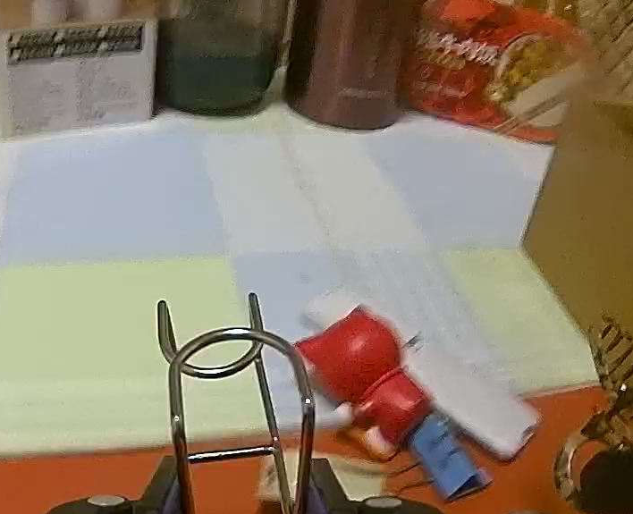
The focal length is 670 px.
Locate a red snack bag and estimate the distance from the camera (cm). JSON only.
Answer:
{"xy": [490, 61], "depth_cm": 62.9}

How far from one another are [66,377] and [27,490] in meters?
0.07

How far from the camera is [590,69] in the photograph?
2.034 feet

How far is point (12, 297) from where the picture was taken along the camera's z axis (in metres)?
0.36

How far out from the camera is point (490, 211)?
52.5 cm

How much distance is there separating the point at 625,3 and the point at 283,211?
531 millimetres

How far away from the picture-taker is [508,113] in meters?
0.65

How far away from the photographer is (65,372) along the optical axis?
31.9 centimetres

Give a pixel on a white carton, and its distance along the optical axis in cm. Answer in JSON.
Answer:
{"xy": [74, 12], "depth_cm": 46.2}

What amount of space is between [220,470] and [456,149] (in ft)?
1.34

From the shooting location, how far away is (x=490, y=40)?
62.2 centimetres

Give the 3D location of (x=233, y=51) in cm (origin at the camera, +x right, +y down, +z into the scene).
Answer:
(-6.7, -17.4, 54.5)

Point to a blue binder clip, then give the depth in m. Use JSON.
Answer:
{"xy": [445, 459], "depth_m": 0.305}

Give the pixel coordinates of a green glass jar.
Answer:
(222, 12)

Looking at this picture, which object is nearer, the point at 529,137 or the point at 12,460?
the point at 12,460

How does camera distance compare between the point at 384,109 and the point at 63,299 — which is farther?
the point at 384,109

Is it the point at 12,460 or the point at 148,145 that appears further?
the point at 148,145

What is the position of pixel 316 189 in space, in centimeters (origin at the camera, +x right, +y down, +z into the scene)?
(0.0, -5.1, 50.6)

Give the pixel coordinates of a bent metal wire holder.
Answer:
(235, 396)

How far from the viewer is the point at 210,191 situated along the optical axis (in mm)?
478

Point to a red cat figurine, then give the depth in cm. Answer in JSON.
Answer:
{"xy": [360, 374], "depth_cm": 31.6}

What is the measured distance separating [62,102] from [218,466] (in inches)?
13.47

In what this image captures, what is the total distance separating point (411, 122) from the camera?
2.098ft
